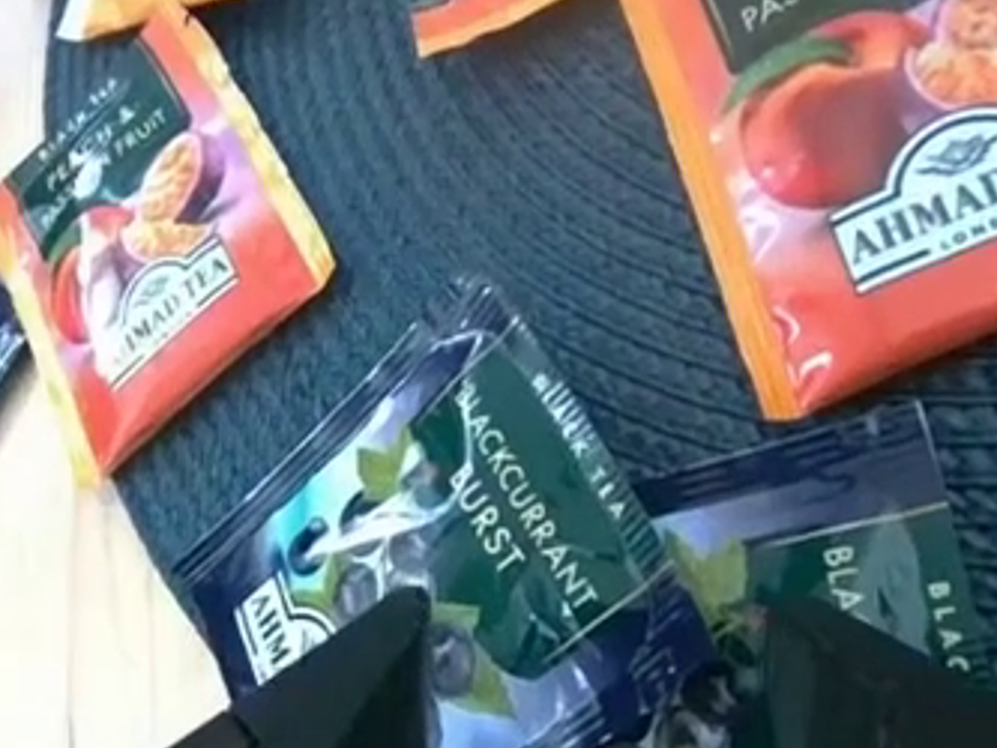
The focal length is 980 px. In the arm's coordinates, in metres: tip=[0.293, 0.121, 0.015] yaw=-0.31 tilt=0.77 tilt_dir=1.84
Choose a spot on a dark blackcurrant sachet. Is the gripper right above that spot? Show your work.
Dark blackcurrant sachet: pixel (558, 620)
Where the gripper would land: (659, 660)
Gap right in the picture ≈ -0.013 m
Gap up in the picture ≈ 0.005 m
Picture right, in the arm's axes = (cos(yaw), sin(yaw)) = (cos(-0.31), sin(-0.31)) = (0.952, -0.305)
Picture up, in the arm's axes = (-sin(yaw), cos(yaw)) = (0.305, 0.952)
Move = gap right × picture right + gap up × picture up = -0.013 × (0.952, -0.305) + 0.005 × (0.305, 0.952) = (-0.011, 0.009) m
Goal = tip + move = (0.293, 0.121) + (-0.011, 0.009) = (0.282, 0.130) m
Length of the move = √((-0.011)² + 0.009²) = 0.014 m
Lined up (within 0.02 m)? 0.014 < 0.02, so yes
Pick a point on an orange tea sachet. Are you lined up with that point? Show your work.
Orange tea sachet: pixel (989, 130)
Where the gripper would land: (659, 660)
Gap right in the picture ≈ 0.043 m
Gap up in the picture ≈ 0.061 m
Picture right, in the arm's axes = (cos(yaw), sin(yaw)) = (cos(-0.31), sin(-0.31)) = (0.952, -0.305)
Picture up, in the arm's axes = (-sin(yaw), cos(yaw)) = (0.305, 0.952)
Move = gap right × picture right + gap up × picture up = 0.043 × (0.952, -0.305) + 0.061 × (0.305, 0.952) = (0.060, 0.045) m
Goal = tip + move = (0.293, 0.121) + (0.060, 0.045) = (0.353, 0.166) m
Length of the move = √(0.060² + 0.045²) = 0.075 m
Lined up (within 0.02 m)? 0.075 ≥ 0.02, so no
